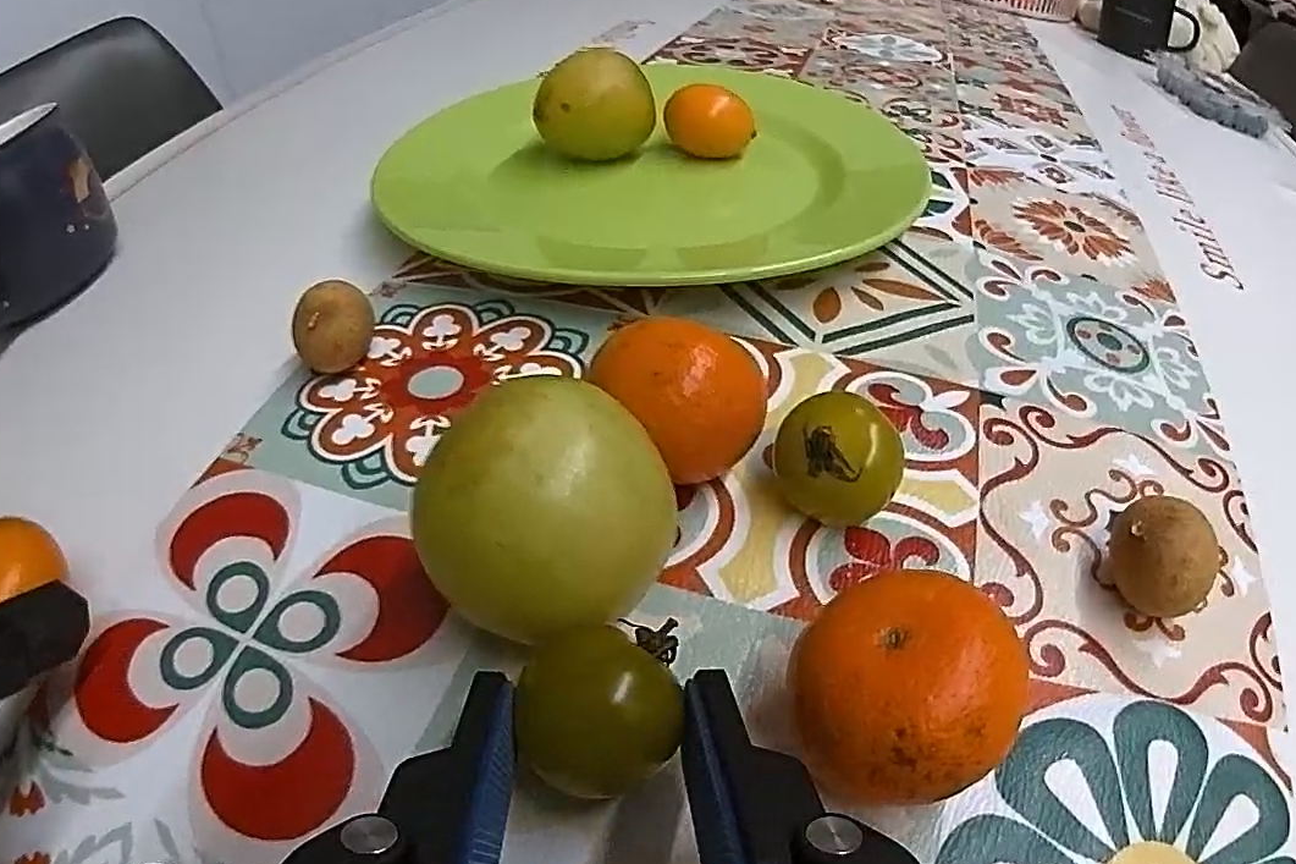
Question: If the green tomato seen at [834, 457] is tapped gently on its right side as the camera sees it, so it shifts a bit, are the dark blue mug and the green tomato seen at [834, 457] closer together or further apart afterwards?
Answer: Closer together

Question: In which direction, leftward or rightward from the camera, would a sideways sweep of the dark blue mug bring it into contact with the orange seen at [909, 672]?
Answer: Rightward

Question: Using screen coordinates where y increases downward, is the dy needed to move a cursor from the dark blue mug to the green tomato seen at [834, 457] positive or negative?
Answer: Positive

